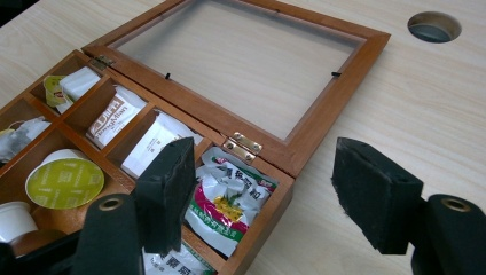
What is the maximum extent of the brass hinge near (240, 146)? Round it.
1 in
